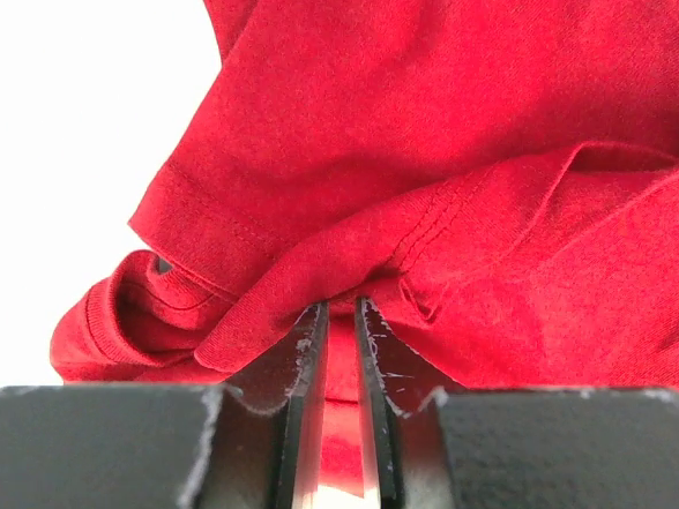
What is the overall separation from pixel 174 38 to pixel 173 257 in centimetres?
6.6

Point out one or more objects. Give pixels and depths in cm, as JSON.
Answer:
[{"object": "red cloth", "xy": [456, 113], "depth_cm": 12.5}]

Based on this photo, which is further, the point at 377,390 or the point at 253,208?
the point at 253,208

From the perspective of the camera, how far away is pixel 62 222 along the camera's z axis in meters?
0.16

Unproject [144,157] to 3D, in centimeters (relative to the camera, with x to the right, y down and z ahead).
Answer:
(-6.4, -3.2, 15.0)

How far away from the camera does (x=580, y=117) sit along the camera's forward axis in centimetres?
12.9

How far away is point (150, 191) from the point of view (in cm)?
15.1

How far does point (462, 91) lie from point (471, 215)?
0.03 meters

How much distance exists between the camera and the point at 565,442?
3.2 cm

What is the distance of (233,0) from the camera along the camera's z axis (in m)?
0.13

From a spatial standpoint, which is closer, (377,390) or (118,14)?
(377,390)

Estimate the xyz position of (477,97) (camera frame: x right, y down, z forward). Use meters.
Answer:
(0.038, -0.044, 0.124)

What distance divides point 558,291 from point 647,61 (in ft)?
0.24

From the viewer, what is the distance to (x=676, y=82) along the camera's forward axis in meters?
0.12

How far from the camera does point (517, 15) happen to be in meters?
0.12

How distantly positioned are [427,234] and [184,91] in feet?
0.28

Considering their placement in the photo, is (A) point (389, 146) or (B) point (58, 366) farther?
(B) point (58, 366)

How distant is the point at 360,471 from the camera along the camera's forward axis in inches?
8.09
